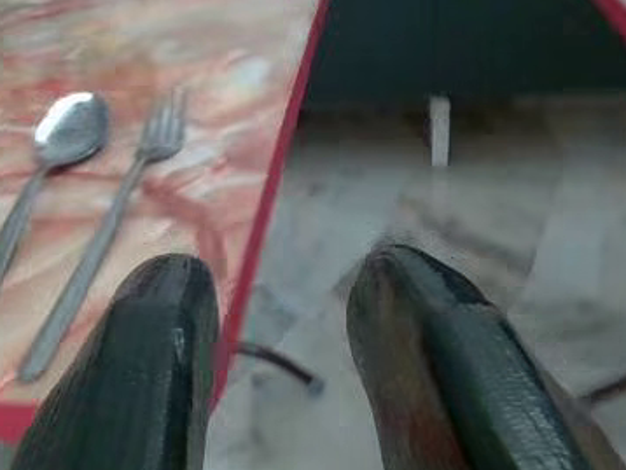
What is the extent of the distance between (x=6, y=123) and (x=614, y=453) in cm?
38.1

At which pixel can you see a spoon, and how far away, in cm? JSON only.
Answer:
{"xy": [27, 205], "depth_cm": 29.9}

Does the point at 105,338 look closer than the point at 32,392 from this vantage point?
Yes

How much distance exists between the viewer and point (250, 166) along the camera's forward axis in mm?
321

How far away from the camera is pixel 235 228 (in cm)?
27.9

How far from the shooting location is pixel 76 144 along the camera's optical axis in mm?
345

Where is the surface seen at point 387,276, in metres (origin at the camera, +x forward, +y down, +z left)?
(0.092, 0.005, -0.009)

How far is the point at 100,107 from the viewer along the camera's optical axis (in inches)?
14.25

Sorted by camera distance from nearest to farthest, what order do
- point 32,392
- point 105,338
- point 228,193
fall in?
point 105,338 < point 32,392 < point 228,193

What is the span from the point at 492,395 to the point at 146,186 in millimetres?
263

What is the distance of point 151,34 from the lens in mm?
510

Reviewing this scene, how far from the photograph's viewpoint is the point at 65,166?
0.33 metres

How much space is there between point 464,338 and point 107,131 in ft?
1.04

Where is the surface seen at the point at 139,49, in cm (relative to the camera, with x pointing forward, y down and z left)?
(47.8, -12.6, 11.9)

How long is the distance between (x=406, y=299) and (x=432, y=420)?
0.68 inches

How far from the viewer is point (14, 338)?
22.9cm

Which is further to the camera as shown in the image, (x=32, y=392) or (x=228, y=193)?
(x=228, y=193)

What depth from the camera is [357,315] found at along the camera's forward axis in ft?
0.35

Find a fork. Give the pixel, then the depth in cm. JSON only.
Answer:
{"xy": [112, 222], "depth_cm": 28.5}
